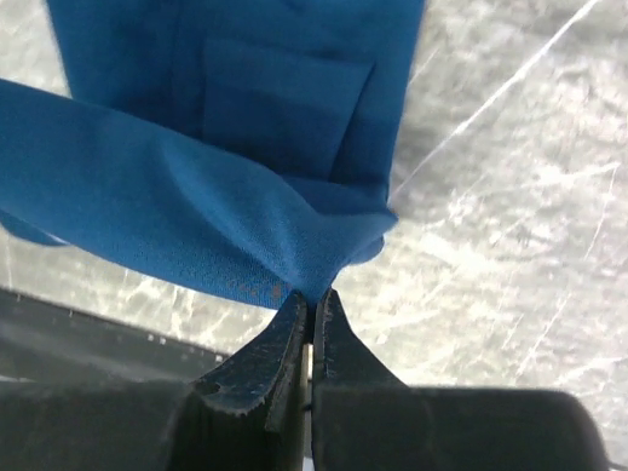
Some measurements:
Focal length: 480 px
Estimate the camera's range to the cloth located at (225, 109).
274 millimeters
Please verify whether the lens is less than 100 millimeters from the point at (232, 366).
yes
Looking at this photo, would you say the point at (507, 172) is nearer to the camera than the point at (284, 248)?
no
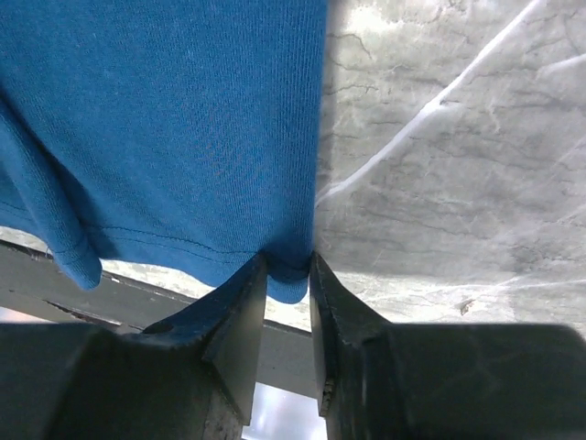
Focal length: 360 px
Estimate the camera's range to the navy t-shirt located at (183, 119).
102 millimeters
Please verify whether the lens is less than 100 millimeters from the point at (280, 16).
yes
Looking at this photo, would you say the point at (82, 423) is nearer to the camera than the point at (458, 115)?
yes
